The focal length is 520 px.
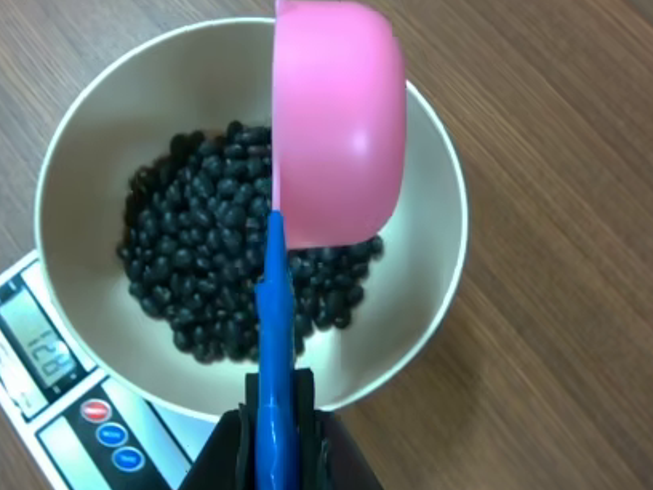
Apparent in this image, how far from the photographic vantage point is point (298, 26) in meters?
0.137

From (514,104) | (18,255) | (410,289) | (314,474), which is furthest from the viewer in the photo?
(514,104)

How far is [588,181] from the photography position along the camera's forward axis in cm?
33.9

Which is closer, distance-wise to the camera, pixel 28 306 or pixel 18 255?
pixel 28 306

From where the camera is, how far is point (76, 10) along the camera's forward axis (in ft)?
1.095

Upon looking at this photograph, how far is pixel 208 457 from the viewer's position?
7.2 cm

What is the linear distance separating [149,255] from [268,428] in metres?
0.180

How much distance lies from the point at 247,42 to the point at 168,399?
0.156 m

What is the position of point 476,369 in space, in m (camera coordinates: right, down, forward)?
(0.083, 0.069, 0.296)

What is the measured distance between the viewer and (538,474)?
0.932 ft

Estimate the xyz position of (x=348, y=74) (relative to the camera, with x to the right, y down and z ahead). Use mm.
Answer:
(5, -43, 133)

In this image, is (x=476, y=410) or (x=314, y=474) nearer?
(x=314, y=474)

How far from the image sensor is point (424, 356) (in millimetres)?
295

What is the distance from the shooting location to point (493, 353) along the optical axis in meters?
0.300

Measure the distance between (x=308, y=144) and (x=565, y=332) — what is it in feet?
0.782

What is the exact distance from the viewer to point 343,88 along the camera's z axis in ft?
0.434

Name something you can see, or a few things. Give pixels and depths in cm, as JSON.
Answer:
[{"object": "pink scoop", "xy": [335, 120], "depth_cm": 13.2}, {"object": "bowl", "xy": [66, 168], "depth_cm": 20.5}]

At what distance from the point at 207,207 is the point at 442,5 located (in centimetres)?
23.8
